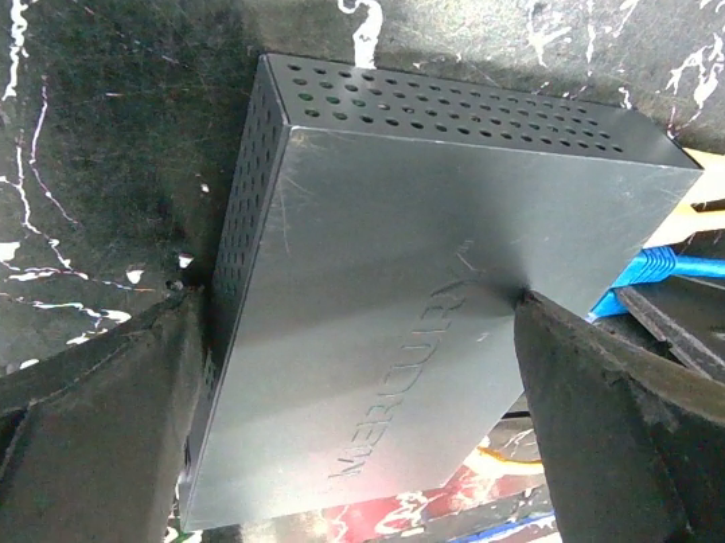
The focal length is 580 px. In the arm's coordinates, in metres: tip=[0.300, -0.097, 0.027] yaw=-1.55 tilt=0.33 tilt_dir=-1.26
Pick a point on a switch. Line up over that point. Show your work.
Switch: at (416, 288)
Spot straight below the gripper: (360, 295)
Error right in the image: about 0.009 m
Error up in the image: about 0.016 m
Image right, in the arm's axes = (cos(yaw), sin(yaw)) = (cos(-1.55), sin(-1.55)) = (0.021, -1.000)
Image up, in the arm's axes = (-sin(yaw), cos(yaw)) = (1.000, 0.021)
Move = error right * image right + error up * image up = 0.009 * (0.021, -1.000) + 0.016 * (1.000, 0.021) = (0.016, -0.009) m
Goal = tip + move = (0.300, -0.097) + (0.016, -0.009) = (0.316, -0.106) m
Length of the move = sqrt(0.016^2 + (-0.009)^2) = 0.018 m
Lined up before moving (within 0.02 m)? 0.018 < 0.02, so yes
